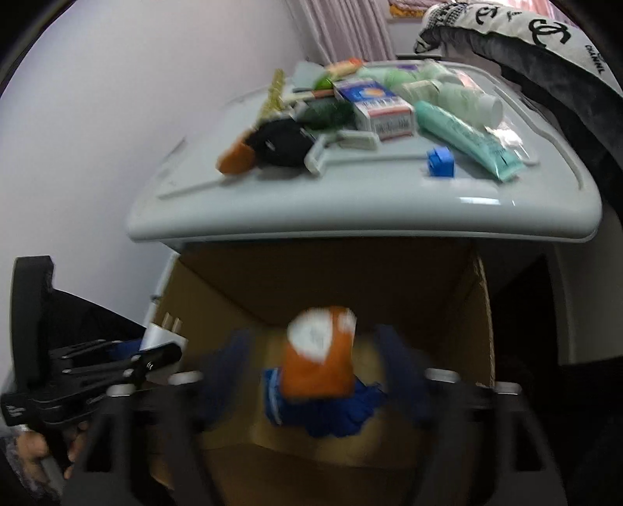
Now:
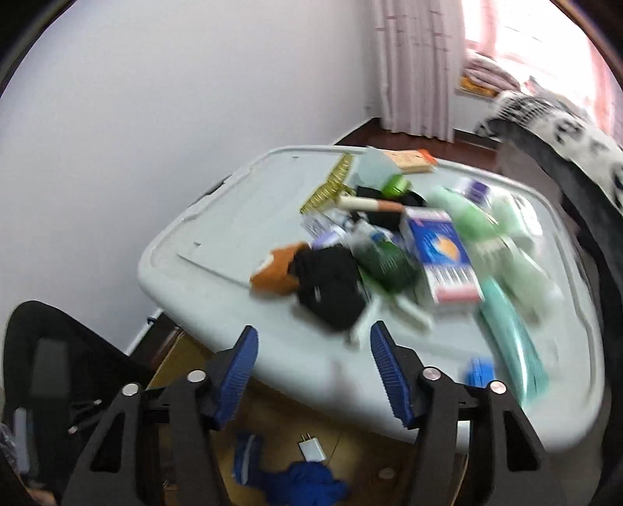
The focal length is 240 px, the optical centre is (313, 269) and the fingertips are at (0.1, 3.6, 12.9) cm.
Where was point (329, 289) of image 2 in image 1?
[279, 140]
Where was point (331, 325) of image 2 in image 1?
[290, 168]
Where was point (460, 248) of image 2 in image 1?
[387, 91]
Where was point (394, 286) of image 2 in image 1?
[333, 123]
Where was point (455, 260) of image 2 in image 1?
[383, 96]
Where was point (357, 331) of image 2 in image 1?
[309, 157]
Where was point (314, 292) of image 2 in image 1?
[267, 145]
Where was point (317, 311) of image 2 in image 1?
[276, 163]
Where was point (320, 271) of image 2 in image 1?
[268, 129]
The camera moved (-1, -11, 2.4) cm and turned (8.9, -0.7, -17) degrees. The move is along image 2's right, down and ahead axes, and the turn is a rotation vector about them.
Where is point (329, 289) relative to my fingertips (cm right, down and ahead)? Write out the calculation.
Same point in image 1: (279, 140)
Lens distortion: too large to triangulate
Estimated depth: about 18.9 cm
Right of the camera = (x - centre x) * depth / focal length = (329 - 313) * 18.9 / 240 = 1.3 cm
Down from the camera = (y - centre y) * depth / focal length = (289 - 269) * 18.9 / 240 = 1.6 cm
From the fingertips = (right, down, depth) - fingertips = (1.3, 1.6, 18.9) - (0.1, 3.6, 12.9) = (1.2, -2.0, 6.0) cm
Between the fingers? no
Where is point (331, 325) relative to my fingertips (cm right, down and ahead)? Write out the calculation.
Same point in image 1: (290, 168)
Lens distortion: too large to triangulate
Estimated depth: about 18.7 cm
Right of the camera = (x - centre x) * depth / focal length = (331 - 313) * 18.7 / 240 = 1.4 cm
Down from the camera = (y - centre y) * depth / focal length = (325 - 269) * 18.7 / 240 = 4.4 cm
From the fingertips = (right, down, depth) - fingertips = (1.4, 4.4, 18.7) - (0.1, 3.6, 12.9) = (1.3, 0.8, 5.8) cm
Between the fingers? no
